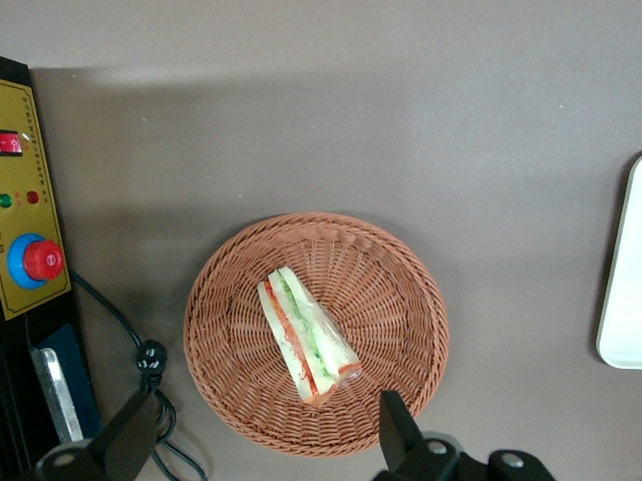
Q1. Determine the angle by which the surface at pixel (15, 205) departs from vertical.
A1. 3°

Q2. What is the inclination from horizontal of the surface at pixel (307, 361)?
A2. 42°

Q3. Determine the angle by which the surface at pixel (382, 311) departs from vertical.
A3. 81°

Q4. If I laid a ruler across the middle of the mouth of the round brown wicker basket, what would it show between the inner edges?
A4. 27.1cm

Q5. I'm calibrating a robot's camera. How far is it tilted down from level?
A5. 79°

